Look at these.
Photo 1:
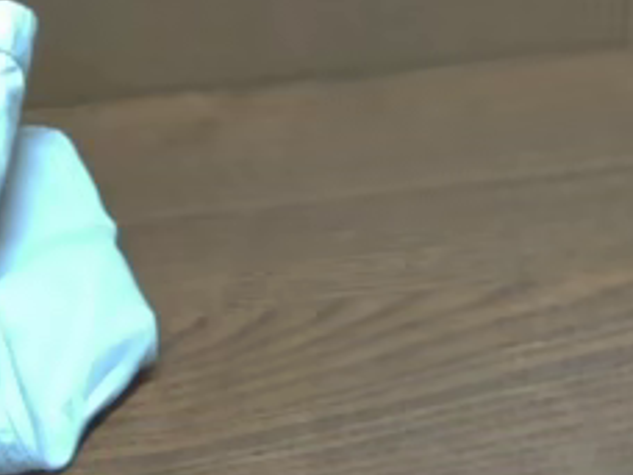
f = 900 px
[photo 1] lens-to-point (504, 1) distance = 59.3 centimetres
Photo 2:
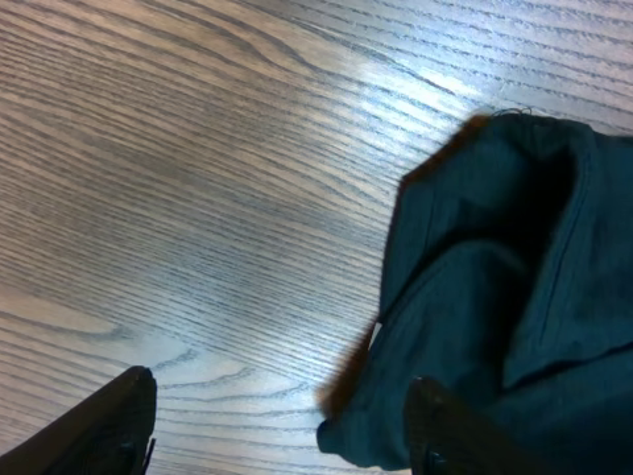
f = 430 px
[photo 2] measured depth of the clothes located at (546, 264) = 18.6 centimetres
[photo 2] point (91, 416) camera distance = 6.6 centimetres
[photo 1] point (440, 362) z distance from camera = 36.2 centimetres
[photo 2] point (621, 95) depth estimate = 18.9 centimetres
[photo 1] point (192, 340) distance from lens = 39.1 centimetres
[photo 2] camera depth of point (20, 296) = 20.5 centimetres
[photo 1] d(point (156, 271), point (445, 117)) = 20.8 centimetres
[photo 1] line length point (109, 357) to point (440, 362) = 13.1 centimetres
